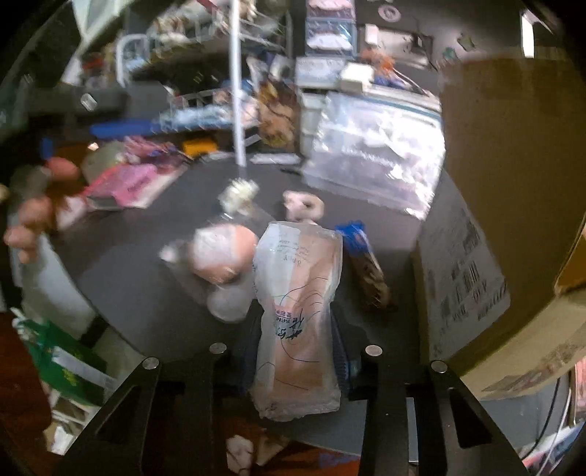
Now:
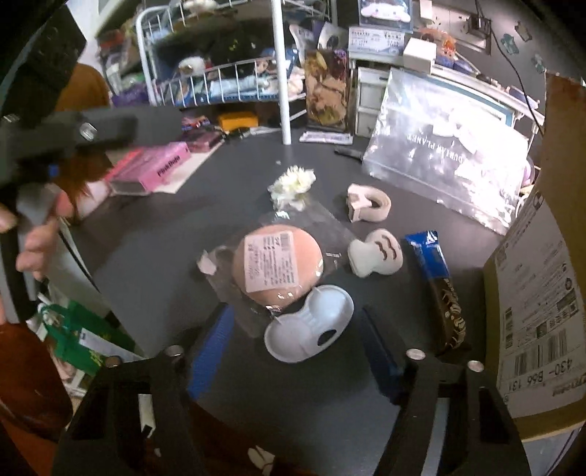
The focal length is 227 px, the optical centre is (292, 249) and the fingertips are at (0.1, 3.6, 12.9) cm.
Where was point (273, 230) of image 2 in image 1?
[220, 227]
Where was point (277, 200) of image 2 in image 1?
[225, 206]
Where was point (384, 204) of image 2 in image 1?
[317, 205]
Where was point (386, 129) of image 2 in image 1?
[323, 145]
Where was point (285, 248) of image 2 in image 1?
[228, 237]
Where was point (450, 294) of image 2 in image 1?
[370, 265]
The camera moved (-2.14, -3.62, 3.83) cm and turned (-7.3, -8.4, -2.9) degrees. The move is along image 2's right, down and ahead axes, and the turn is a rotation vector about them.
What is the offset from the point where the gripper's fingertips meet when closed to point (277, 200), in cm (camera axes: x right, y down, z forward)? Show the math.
In image 1: (225, 206)
Lens distortion: small
Corrected for the turn = (225, 206) rotated by (7.3, 8.4, 2.9) degrees = (261, 174)
Shift in y = 174 - 200 = -26 px
Pixels from centre = 174 - 249 = -75 px
Depth = (focal length × move down - pixels from centre × move ahead) / shift = (227 × (-3.62) - (-75) × 3.83) / (-26) = (-821.74 - (-287.25)) / (-26) = -534.49 / (-26) = 20.6 cm
Right of the camera = (x - centre x) × depth / focal length = (277 - 292) × 20.6 / 227 = -1.4 cm
Down from the camera = (y - centre y) × depth / focal length = (200 - 249) × 20.6 / 227 = -4.4 cm
From the fingertips = (right, down, depth) - fingertips = (-1.4, -4.4, 20.6) - (0.1, 3.6, 12.9) = (-1.5, -8.0, 7.7) cm
If I closed now, would that point be between the fingertips? no
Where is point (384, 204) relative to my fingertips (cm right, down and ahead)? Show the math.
In image 1: (317, 205)
Lens distortion: too large to triangulate
Depth by eye ≈ 20.3 cm
Right of the camera ≈ 8.9 cm
Down from the camera ≈ -4.3 cm
From the fingertips = (right, down, depth) - fingertips = (8.9, -4.3, 20.3) - (0.1, 3.6, 12.9) = (8.8, -7.9, 7.4) cm
If I closed now, would that point be between the fingertips? no
